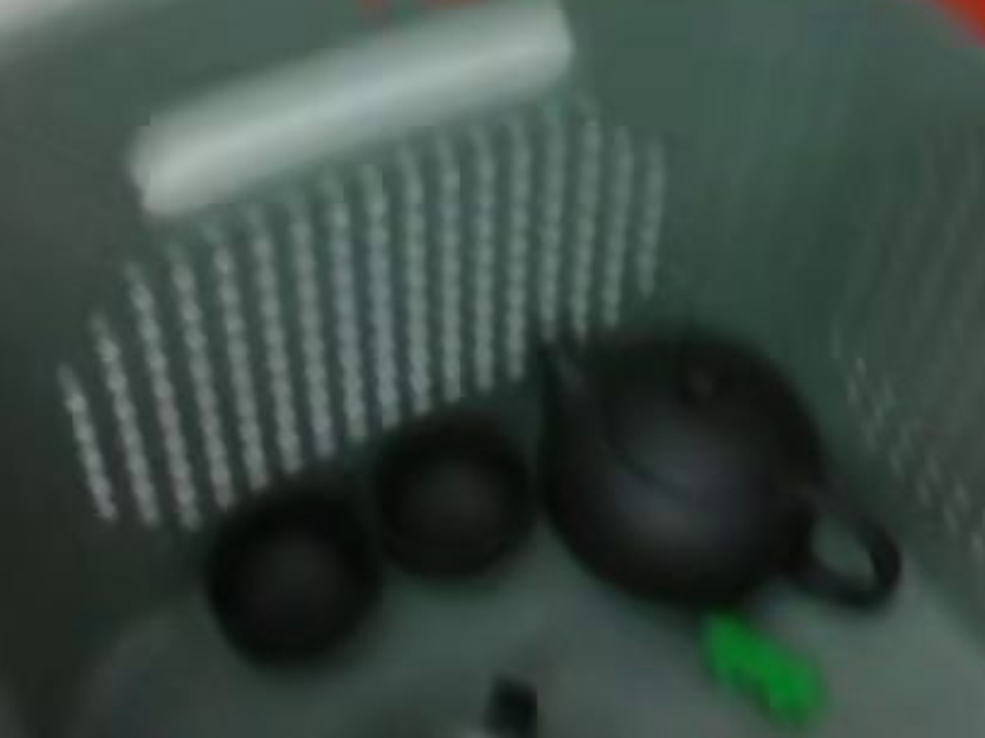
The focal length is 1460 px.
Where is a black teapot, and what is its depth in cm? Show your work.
Location: (686, 489)
Opposite edges: (719, 337), (719, 606)
Size in pixels = 606 - 337 = 269 px
Real size: about 7.4 cm
Depth = focal length * real size / size in pixels = 1460 * 7.4 / 269 = 40.2 cm
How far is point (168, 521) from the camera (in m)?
0.401
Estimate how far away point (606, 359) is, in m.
0.425
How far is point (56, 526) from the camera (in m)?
0.367
